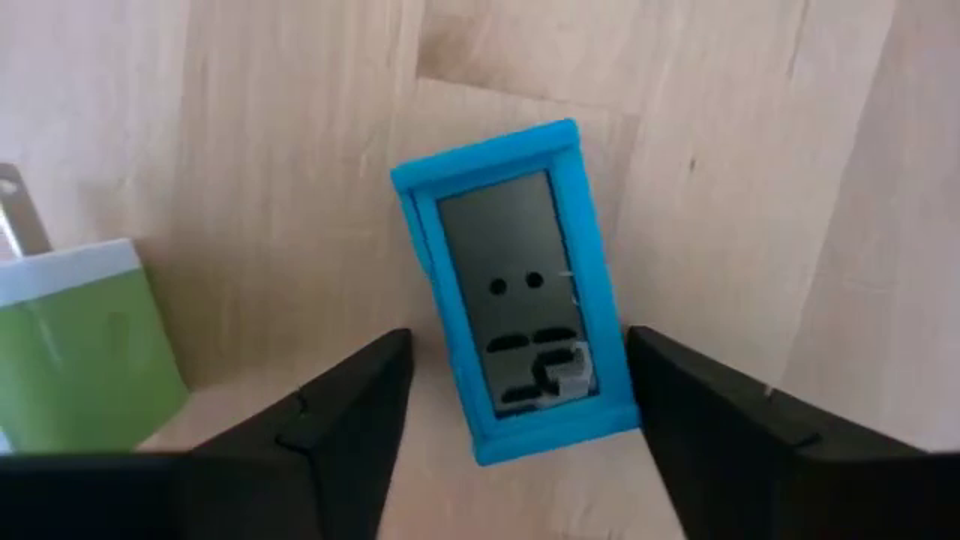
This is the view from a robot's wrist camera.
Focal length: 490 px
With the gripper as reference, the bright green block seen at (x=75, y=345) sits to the left.
